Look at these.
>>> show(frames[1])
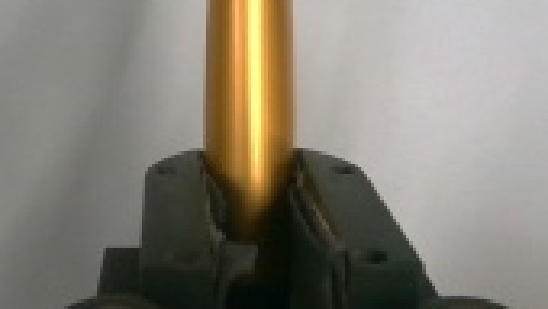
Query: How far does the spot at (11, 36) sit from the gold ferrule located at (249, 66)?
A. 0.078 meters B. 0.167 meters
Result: A
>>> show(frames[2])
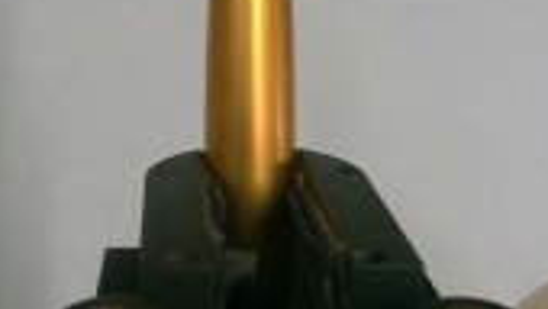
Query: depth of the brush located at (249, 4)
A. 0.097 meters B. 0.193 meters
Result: A
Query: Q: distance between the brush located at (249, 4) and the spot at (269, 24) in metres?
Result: 0.004 meters
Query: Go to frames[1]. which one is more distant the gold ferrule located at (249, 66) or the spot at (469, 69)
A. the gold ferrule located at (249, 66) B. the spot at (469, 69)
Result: B
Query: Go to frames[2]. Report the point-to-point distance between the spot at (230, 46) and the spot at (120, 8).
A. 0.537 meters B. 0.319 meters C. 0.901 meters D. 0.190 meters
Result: D
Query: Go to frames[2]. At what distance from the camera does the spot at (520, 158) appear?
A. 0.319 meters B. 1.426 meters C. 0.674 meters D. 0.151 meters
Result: A
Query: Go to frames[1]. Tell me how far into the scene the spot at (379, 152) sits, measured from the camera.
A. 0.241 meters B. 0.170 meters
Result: B
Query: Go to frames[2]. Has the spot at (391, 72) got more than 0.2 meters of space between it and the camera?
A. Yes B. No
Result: A
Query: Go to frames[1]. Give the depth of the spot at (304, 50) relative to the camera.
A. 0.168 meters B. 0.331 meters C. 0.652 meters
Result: A
